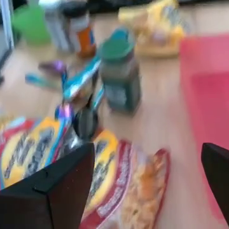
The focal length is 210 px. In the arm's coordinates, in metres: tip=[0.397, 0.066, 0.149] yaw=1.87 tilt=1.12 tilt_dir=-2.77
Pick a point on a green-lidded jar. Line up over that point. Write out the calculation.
Green-lidded jar: pixel (121, 72)
Where the gripper would land: (157, 220)
Offset right in the picture ≈ -0.026 m
Offset up in the picture ≈ 0.150 m
Picture right, in the arm's axes = (cos(yaw), sin(yaw)) = (cos(1.87), sin(1.87)) = (-0.295, 0.956)
Picture up, in the arm's axes = (-sin(yaw), cos(yaw)) = (-0.956, -0.295)
Move = offset right × picture right + offset up × picture up = -0.026 × (-0.295, 0.956) + 0.150 × (-0.956, -0.295) = (-0.136, -0.069) m
New position = tip + move = (0.397, 0.066) + (-0.136, -0.069) = (0.261, -0.003) m
Distance to move = √((-0.136)² + (-0.069)²) = 0.153 m
Lined up before moving (within 0.02 m)? 0.153 ≥ 0.02, so no
